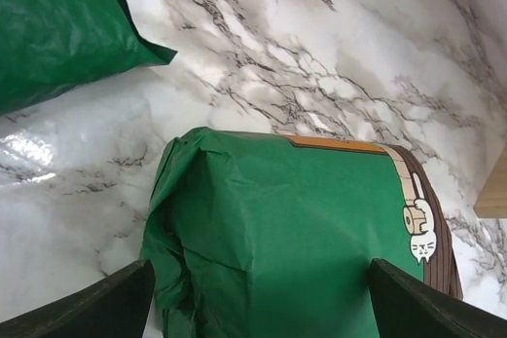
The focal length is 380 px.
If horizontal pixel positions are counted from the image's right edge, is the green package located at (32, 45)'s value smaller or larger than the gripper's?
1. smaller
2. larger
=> 2.
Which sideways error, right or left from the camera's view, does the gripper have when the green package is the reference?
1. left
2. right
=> 2.
